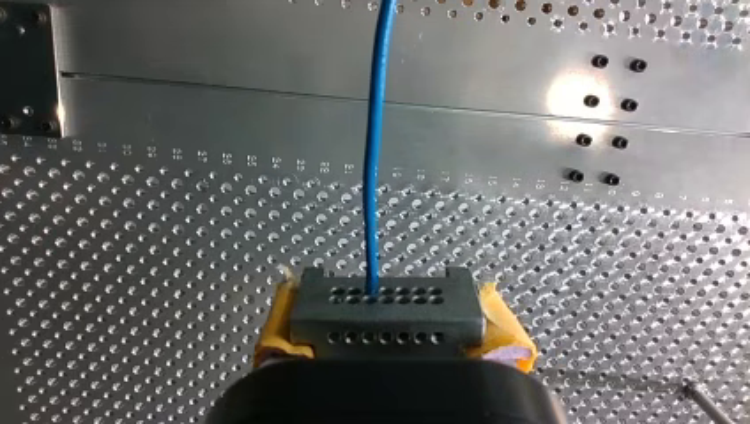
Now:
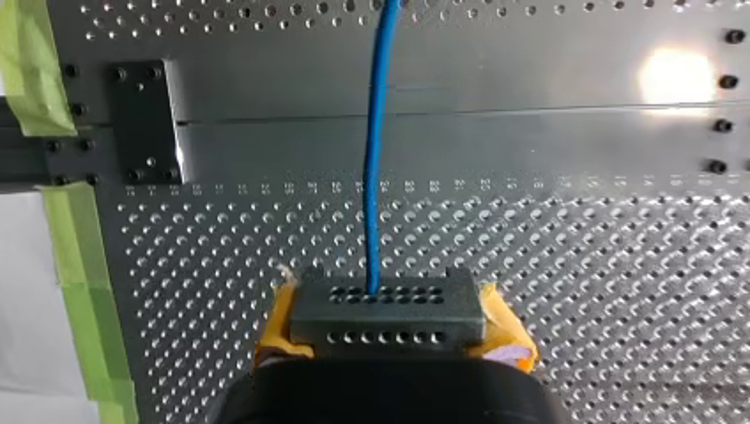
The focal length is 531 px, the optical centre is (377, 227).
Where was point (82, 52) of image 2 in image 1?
out of view
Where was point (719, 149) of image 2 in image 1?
[578, 160]
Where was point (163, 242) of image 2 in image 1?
[36, 197]
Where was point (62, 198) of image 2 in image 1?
out of view
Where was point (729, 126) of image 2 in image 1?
[588, 140]
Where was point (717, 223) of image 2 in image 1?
[571, 226]
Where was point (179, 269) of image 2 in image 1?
[53, 226]
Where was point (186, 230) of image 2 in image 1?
[62, 187]
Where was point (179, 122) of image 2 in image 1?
[63, 73]
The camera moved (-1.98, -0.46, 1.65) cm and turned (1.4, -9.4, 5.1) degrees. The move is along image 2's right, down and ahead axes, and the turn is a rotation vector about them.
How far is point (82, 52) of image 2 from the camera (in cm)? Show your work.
Same point in image 1: out of view, so can't triangulate
Estimated depth ≈ 42.9 cm
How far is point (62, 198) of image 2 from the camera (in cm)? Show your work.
Same point in image 1: out of view, so can't triangulate
Estimated depth ≈ 46.8 cm
